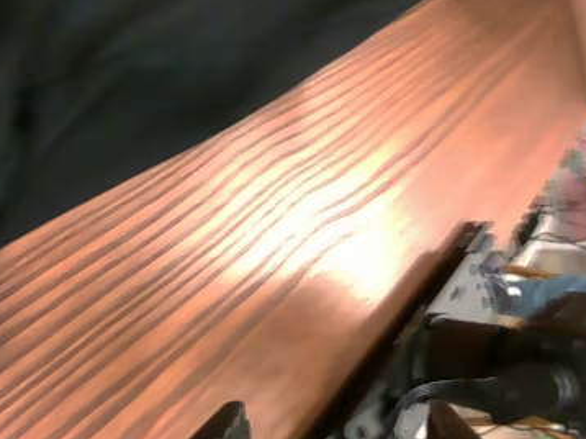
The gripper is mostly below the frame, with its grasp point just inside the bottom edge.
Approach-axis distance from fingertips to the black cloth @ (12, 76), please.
16.4cm
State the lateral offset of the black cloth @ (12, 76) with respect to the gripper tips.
14.2cm left
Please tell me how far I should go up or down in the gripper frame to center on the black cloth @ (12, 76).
3.5cm up
